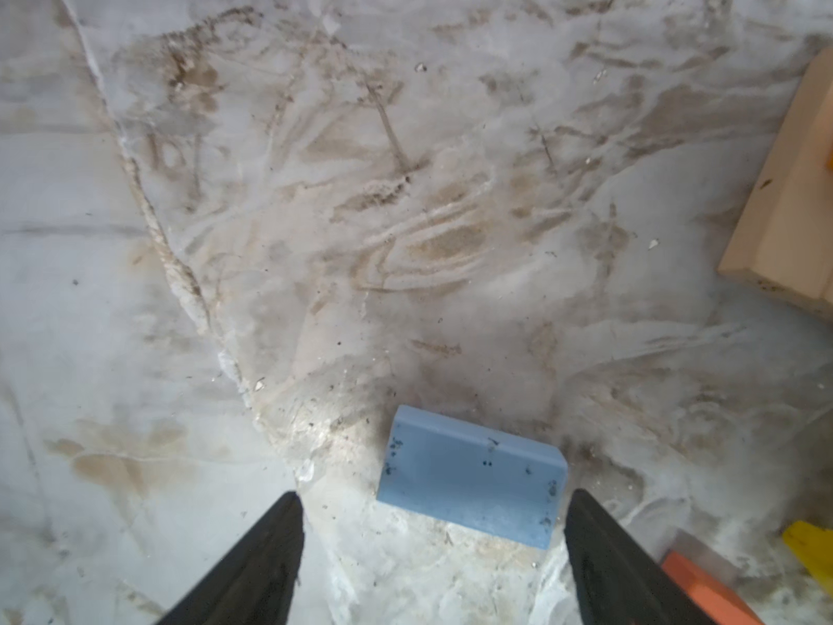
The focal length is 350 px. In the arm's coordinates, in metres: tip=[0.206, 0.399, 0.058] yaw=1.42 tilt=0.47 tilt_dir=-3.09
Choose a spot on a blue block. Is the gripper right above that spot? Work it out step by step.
Blue block: at (470, 475)
Going straight down, the gripper lands at: (438, 471)
Gap right in the image ≈ 0.010 m
Gap up in the image ≈ -0.001 m
Image right, in the arm's axes = (cos(yaw), sin(yaw)) = (cos(1.42), sin(1.42)) = (0.150, 0.989)
Image up, in the arm's axes = (-sin(yaw), cos(yaw)) = (-0.989, 0.150)
Move = gap right × image right + gap up × image up = 0.010 × (0.150, 0.989) + (-0.001) × (-0.989, 0.150) = (0.002, 0.010) m
New position = tip + move = (0.206, 0.399) + (0.002, 0.010) = (0.208, 0.409) m
Distance to move = √(0.002² + 0.010²) = 0.010 m
Lined up (within 0.02 m)? 0.010 < 0.02, so yes
